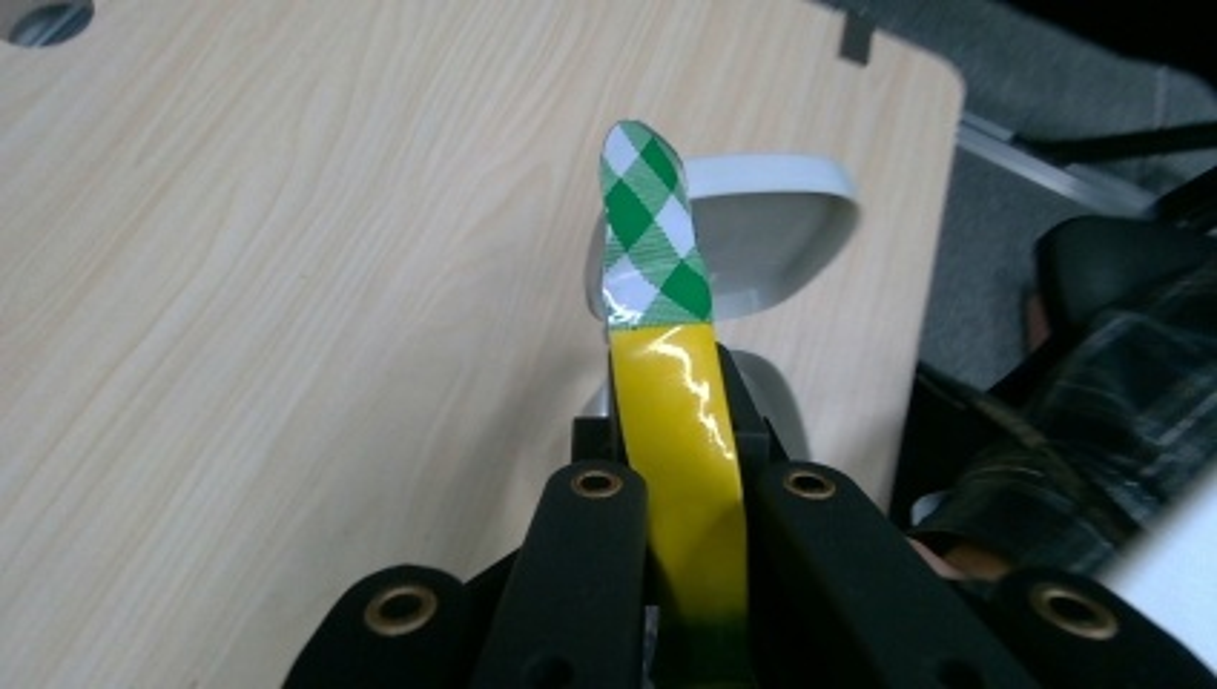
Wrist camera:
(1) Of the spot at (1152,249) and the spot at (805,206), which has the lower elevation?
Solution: the spot at (1152,249)
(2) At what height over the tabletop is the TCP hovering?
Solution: 19.6 cm
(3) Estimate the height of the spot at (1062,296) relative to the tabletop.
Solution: 1.9 cm
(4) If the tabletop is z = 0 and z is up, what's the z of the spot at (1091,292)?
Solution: 2.3 cm
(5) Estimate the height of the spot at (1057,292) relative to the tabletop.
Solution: 1.8 cm
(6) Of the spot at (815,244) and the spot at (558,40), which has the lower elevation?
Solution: the spot at (558,40)
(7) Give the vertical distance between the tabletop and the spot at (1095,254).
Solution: 2.2 cm
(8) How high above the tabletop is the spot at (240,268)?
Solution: 0.0 cm
